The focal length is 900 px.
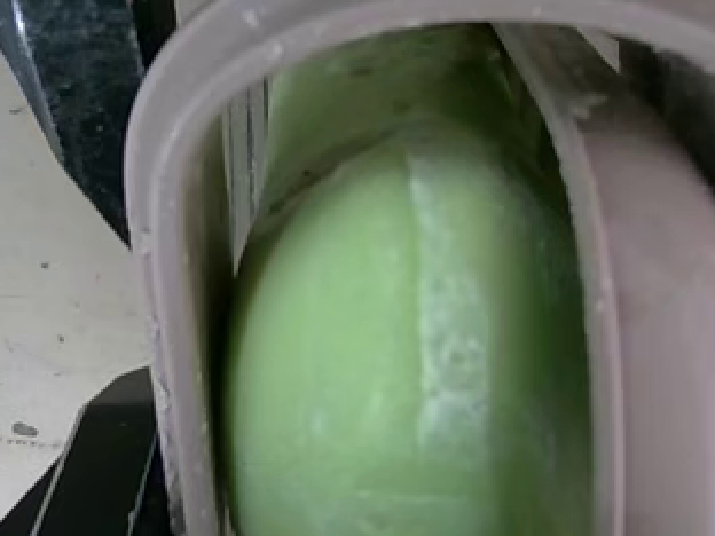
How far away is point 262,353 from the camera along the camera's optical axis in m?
0.059

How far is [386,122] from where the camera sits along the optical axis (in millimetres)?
62

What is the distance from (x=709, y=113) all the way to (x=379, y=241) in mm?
26

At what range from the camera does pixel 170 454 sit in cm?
6.1

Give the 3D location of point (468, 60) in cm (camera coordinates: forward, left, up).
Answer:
(6.8, -0.8, 1.6)

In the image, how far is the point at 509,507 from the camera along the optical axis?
0.054 metres

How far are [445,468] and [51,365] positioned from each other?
0.095m

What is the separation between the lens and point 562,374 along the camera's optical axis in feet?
0.180

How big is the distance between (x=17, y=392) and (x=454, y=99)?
97mm

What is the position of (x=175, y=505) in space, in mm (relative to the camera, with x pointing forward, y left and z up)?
(63, 13, -17)

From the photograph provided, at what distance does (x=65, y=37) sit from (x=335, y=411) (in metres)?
0.033

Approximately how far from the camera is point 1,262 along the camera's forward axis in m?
0.128

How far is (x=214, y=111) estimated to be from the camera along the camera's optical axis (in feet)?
0.194

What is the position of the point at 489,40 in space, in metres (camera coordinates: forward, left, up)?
(0.071, -0.010, 0.018)

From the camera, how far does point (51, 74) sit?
0.209ft

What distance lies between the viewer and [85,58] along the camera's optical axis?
0.063 metres
